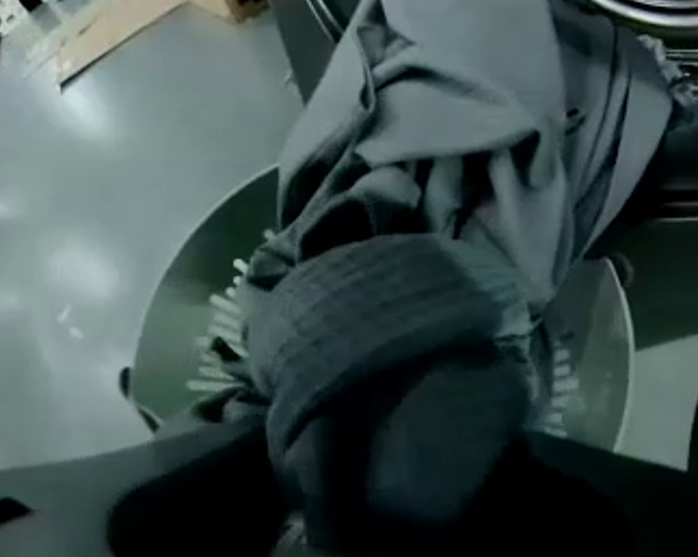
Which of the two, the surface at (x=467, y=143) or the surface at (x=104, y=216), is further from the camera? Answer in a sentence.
Of the pair the surface at (x=467, y=143) and the surface at (x=104, y=216), the one farther out is the surface at (x=104, y=216).
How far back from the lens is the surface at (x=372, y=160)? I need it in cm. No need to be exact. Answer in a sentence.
The surface at (x=372, y=160) lies at roughly 19 cm from the camera.
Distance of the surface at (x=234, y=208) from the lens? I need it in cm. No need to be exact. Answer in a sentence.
From where the picture was taken, the surface at (x=234, y=208) is about 26 cm away.
